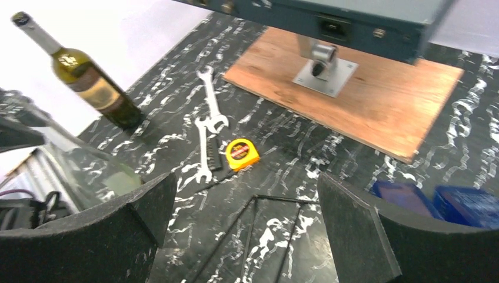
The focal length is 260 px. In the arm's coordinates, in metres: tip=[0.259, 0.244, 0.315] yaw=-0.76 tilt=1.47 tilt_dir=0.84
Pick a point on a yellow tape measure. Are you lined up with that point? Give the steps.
Yellow tape measure: pixel (241, 153)
Where the gripper would land if it went straight down: (295, 261)
Error right in the picture ≈ -0.078 m
Error up in the picture ≈ 0.191 m
Picture right, in the arm's axes = (cos(yaw), sin(yaw)) = (cos(-0.76), sin(-0.76)) = (0.725, -0.689)
Picture up, in the arm's axes = (-sin(yaw), cos(yaw)) = (0.689, 0.725)
Move = error right × picture right + error up × picture up = -0.078 × (0.725, -0.689) + 0.191 × (0.689, 0.725) = (0.075, 0.192) m
Target = tip + move = (0.259, 0.244) + (0.075, 0.192) = (0.334, 0.436) m
Distance to move = √(0.075² + 0.192²) = 0.206 m
Lined up (within 0.02 m)? 0.206 ≥ 0.02, so no
